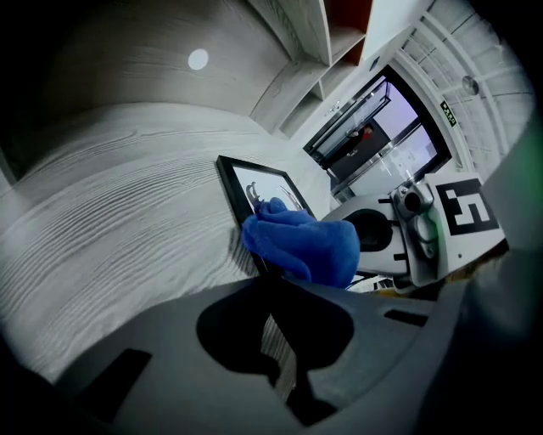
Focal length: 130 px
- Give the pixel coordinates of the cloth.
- (301, 242)
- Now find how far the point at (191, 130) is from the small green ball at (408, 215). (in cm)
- This photo doesn't show any small green ball.
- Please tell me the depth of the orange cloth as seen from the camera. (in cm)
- This photo doesn't show any orange cloth.
